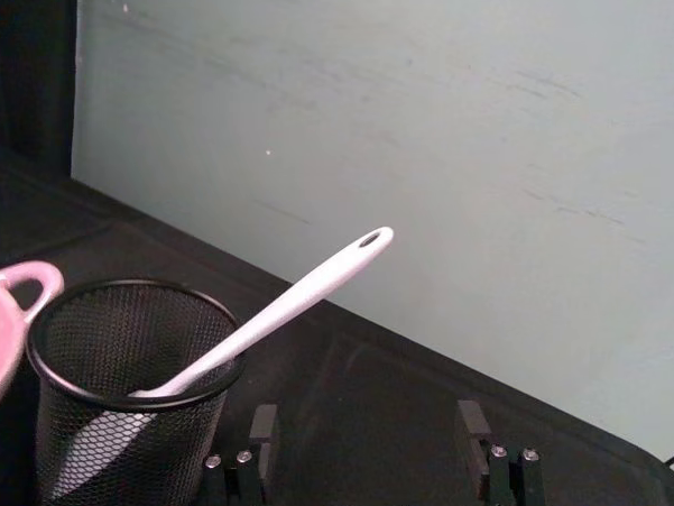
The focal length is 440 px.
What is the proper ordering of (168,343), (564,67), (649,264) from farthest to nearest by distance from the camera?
1. (649,264)
2. (564,67)
3. (168,343)

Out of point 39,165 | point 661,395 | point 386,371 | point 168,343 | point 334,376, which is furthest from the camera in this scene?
point 661,395

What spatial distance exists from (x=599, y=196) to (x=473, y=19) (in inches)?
12.09

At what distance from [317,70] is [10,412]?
0.60 meters

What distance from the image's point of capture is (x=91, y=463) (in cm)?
18.0

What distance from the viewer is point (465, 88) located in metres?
0.64

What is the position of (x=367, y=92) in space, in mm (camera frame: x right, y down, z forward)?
(47, -247, 680)

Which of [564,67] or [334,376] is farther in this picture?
[564,67]

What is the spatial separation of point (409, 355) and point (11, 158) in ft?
1.66

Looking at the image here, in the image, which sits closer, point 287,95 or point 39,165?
point 39,165

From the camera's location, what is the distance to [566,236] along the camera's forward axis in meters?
0.66

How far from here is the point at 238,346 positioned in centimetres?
19.6

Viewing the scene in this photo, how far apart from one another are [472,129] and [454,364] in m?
0.37

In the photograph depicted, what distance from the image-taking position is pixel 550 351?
28.63 inches

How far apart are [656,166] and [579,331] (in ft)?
0.88

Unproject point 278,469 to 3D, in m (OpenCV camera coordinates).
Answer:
(-0.038, 0.140, 0.284)

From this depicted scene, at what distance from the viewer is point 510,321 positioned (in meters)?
0.73

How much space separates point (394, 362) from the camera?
40.9cm

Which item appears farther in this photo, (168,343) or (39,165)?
(39,165)

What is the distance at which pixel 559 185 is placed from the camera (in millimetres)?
641

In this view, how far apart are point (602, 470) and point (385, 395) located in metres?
0.20

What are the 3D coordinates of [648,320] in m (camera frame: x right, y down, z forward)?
(0.473, 0.102, 0.664)

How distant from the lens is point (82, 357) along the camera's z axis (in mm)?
219
